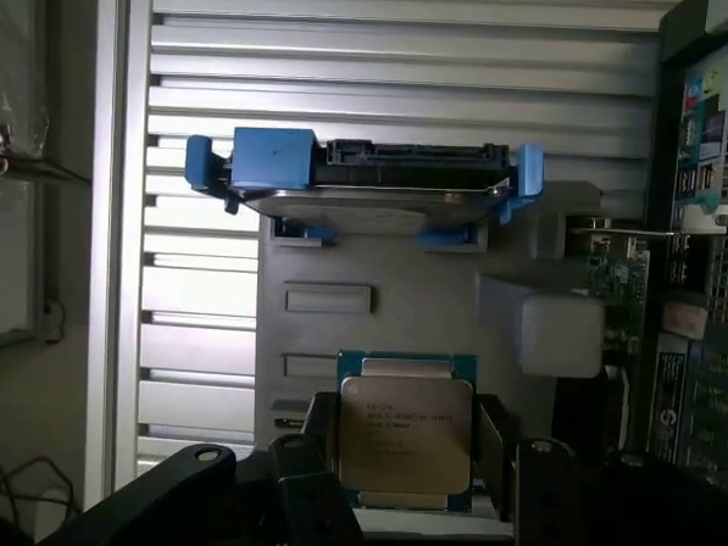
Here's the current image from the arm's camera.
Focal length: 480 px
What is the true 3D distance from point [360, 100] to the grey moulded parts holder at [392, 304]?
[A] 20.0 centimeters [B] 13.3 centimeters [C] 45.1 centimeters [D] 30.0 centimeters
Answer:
B
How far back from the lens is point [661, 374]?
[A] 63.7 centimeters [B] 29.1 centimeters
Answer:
B
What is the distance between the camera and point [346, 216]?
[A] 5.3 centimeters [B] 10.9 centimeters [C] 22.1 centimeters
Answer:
C
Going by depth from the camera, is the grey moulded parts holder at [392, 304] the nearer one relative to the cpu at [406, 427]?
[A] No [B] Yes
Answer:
A
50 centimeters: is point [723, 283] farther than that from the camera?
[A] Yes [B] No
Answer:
B
